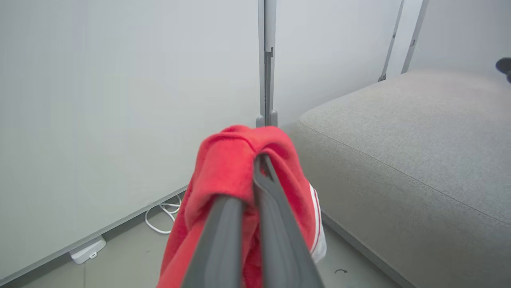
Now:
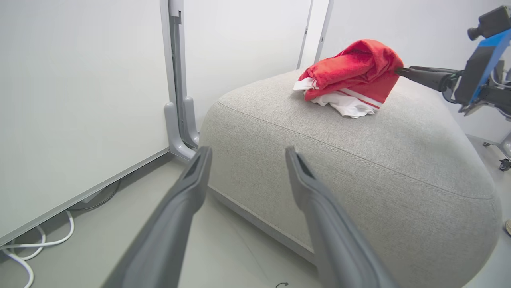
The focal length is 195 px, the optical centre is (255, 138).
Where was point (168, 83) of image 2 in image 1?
[261, 101]
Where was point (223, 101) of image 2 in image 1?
[303, 121]
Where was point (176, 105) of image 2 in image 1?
[264, 117]
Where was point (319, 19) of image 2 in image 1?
[409, 22]
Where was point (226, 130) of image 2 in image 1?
[304, 144]
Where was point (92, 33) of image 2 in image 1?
[218, 74]
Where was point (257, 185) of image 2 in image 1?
[326, 189]
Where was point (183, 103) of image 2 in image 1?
[269, 115]
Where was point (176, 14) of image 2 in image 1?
[269, 50]
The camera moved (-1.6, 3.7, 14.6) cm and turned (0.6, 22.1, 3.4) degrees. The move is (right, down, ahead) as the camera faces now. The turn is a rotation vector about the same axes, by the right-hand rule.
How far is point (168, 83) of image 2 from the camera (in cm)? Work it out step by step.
Match in image 1: (261, 101)
Lens distortion: small
With the camera's turn undone = (261, 101) rotated by (-0.6, -22.1, -3.4) degrees = (180, 103)
Shift in y = 103 - 83 = 20 px
Pixels from centre = 103 - 138 = -35 px
Depth = (focal length × move down - pixels from centre × move ahead) / shift = (195 × 3.7 - (-35) × 14.6) / 20 = (721.5 - (-511)) / 20 = 1232.5 / 20 = 61.6 cm
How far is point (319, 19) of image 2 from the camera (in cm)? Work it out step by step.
Match in image 1: (409, 22)
Lens distortion: too large to triangulate
Estimated depth ≈ 114.1 cm
